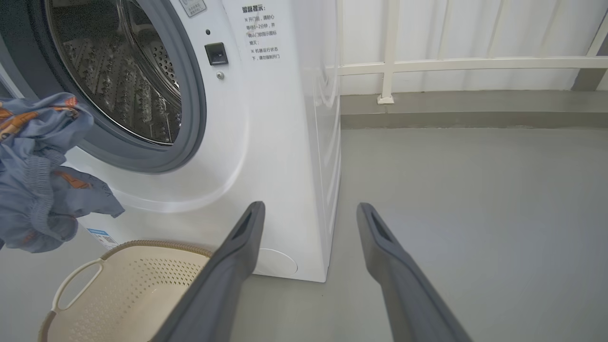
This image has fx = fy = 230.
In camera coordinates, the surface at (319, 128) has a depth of 322 mm.
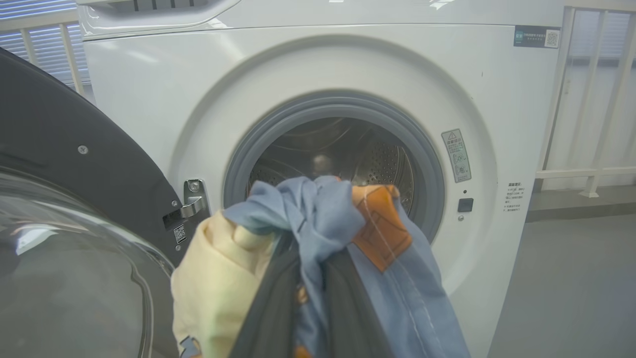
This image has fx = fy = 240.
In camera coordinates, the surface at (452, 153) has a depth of 352 mm.
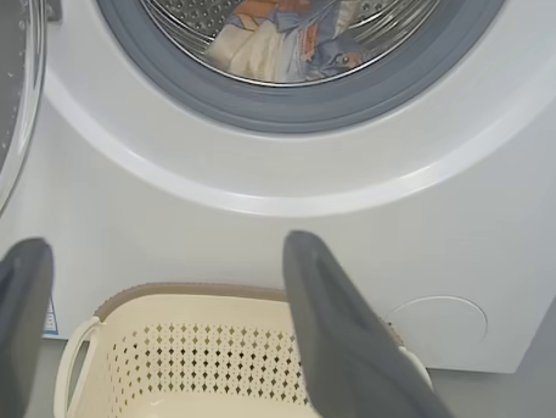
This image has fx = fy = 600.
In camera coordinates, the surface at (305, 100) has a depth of 524 mm.
